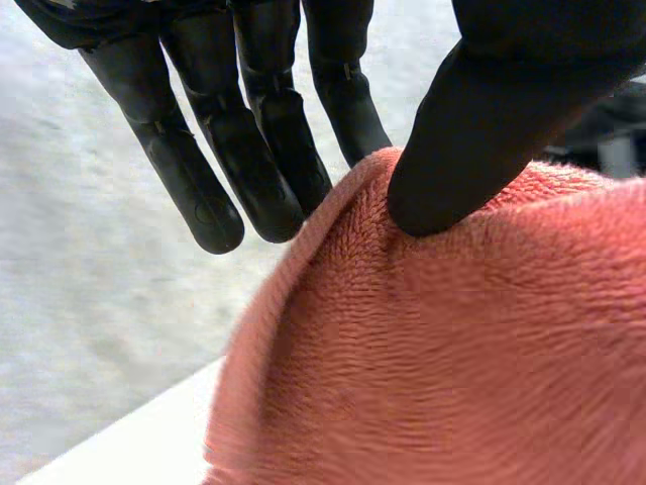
How far does the camera sit from the spot at pixel <193, 400>? Tell me briefly.

Maybe 55.7 centimeters.

What's the camera's distance to the spot at pixel <218, 262>? Tell me briefly.

68.9 centimeters, roughly.

Compute the depth of the spot at pixel <93, 295> in camera coordinates. Tell me briefly.

Close to 56.1 centimeters.

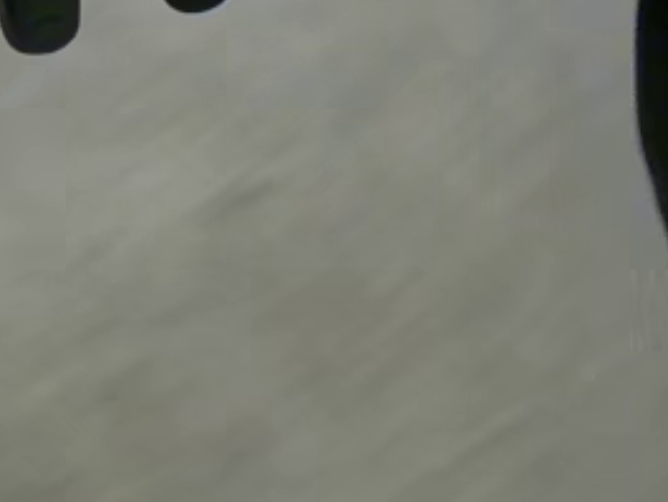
How far does the camera sit from the spot at pixel <117, 437>? Tell me briefly.

Maybe 68.1 centimeters.

What's the camera's distance to the spot at pixel <449, 210>? Tell me briefly.

90.3 centimeters, roughly.

Compute the depth of the spot at pixel <570, 198> in camera coordinates. Tell me briefly.

Close to 97.8 centimeters.

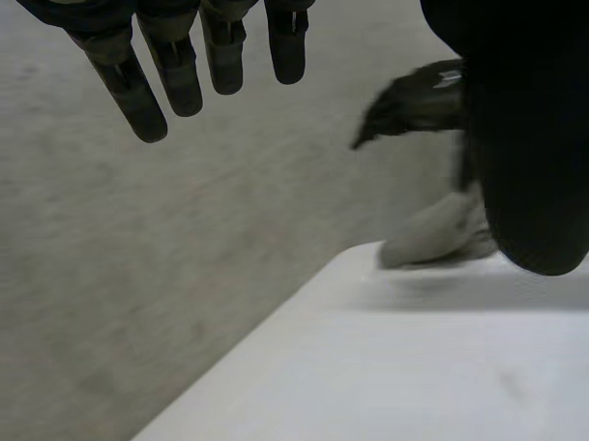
How far does the camera sit from the spot at pixel <387, 413>? Tell me briefly.

Maybe 38.0 centimeters.

What's the camera's distance to the spot at pixel <92, 168>? Tell me briefly.

62.5 centimeters, roughly.

Compute the depth of the spot at pixel <161, 197> in camera coordinates. Tell me briefly.

Close to 69.1 centimeters.

